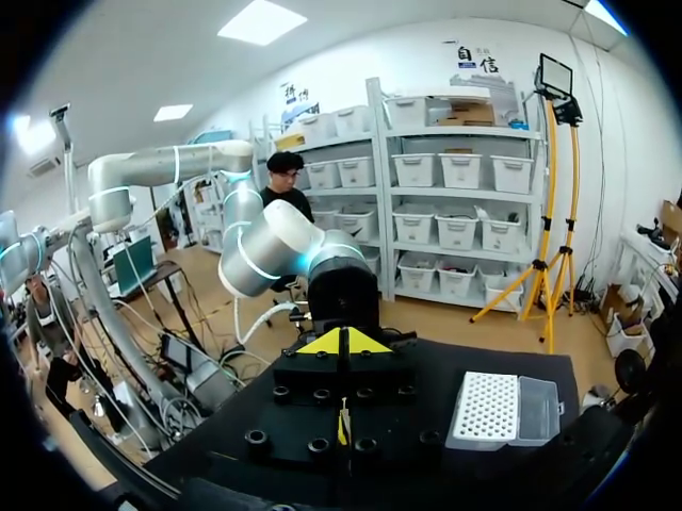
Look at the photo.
**Question:** From where the camera sits, does the point at <301, 67> lie nearer than the point at <282, 103>? Yes or no?
**Answer:** Yes.

**Question:** From the point at <327, 220>, how far is the point at <282, 103>, in metres? Tell me briefly.
**Answer:** Just about 1.74m.

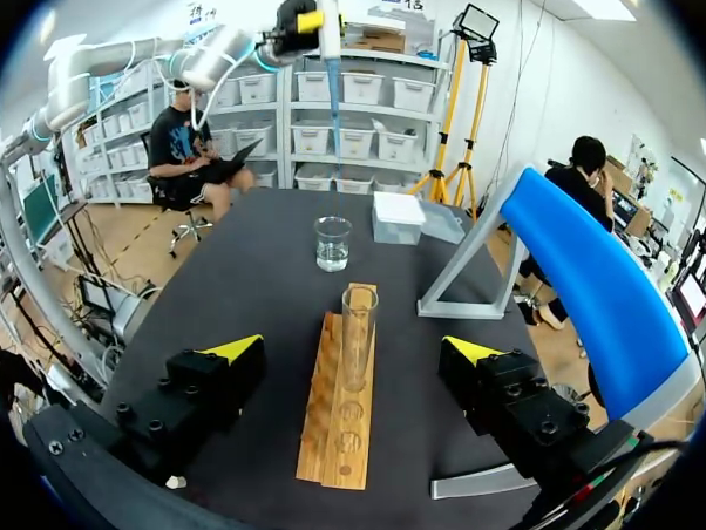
**Question:** From where the camera sits, does the point at <252, 115> lie nearer than the point at <180, 296>? Yes or no?
**Answer:** No.

**Question:** From the point at <176, 340>, how far is the point at <252, 115>, in metres? Tell me briefly.
**Answer:** Just about 2.20m.

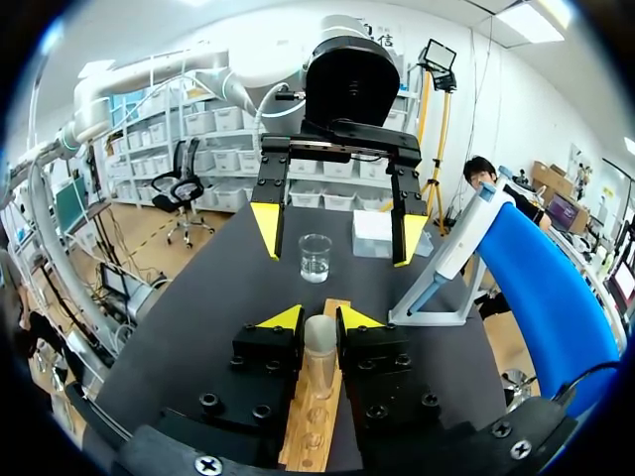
**Question:** From where the camera sits, does the point at <224, 346> lie nearer than the point at <206, 99>? Yes or no?
**Answer:** Yes.

**Question:** From the point at <474, 357>, how far is the point at <215, 309>, in metres? Tell me briefly.
**Answer:** Just about 0.49m.

